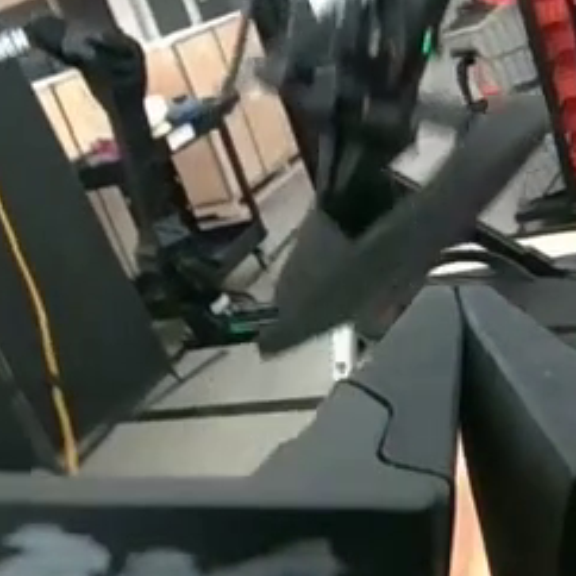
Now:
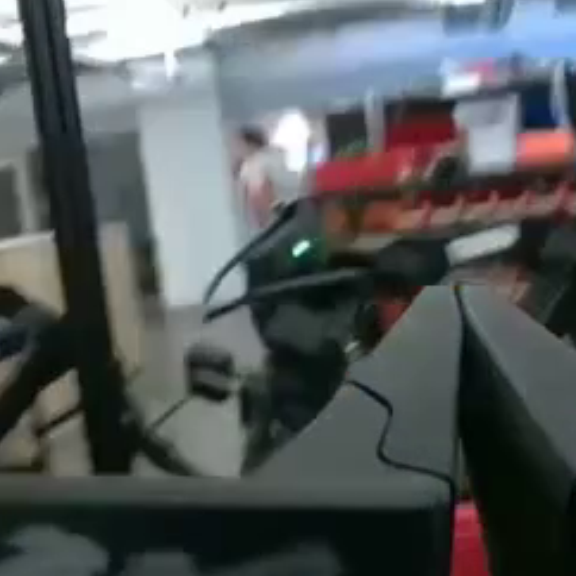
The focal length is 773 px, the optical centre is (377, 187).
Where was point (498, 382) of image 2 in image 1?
on the gripper
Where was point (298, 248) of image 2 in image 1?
moved
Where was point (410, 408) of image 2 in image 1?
on the gripper
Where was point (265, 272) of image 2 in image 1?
moved
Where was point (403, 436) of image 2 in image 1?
on the gripper
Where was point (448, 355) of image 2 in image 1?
on the gripper
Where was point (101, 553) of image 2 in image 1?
on the gripper
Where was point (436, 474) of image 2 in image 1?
on the gripper
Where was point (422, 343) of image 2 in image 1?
on the gripper
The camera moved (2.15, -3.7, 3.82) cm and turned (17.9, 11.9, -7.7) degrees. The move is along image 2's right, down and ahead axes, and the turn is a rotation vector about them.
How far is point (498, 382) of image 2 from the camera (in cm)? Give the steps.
In image 1: it moves with the camera, so can't triangulate
Depth by eye: about 7.8 cm
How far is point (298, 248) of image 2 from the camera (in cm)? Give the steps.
In image 1: it moved, so can't triangulate
Depth by eye: about 67.2 cm
